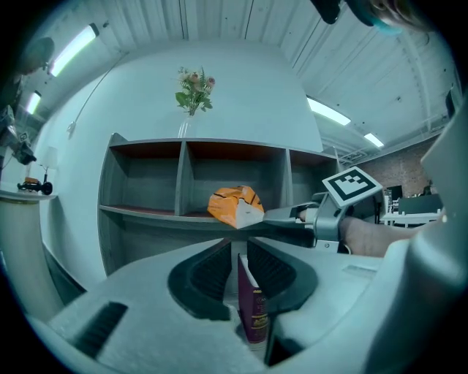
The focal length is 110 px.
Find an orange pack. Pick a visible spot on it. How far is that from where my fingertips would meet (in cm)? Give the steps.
Where the fingertips would meet: pixel (243, 236), depth ≈ 11.0 cm
Orange pack: pixel (238, 207), depth ≈ 25.1 cm
Forward = object depth - fingertip depth = 25.1 - 11.0 = 14.1 cm
Right of the fingertips ≈ -0.4 cm
Down from the fingertips ≈ -0.4 cm
Total distance = sqrt(forward^2 + right^2 + down^2) = sqrt(14.1^2 + (-0.4)^2 + (-0.4)^2) = 14.1 cm
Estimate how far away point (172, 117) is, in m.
0.428
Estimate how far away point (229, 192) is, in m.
0.275
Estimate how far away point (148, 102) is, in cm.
42.4
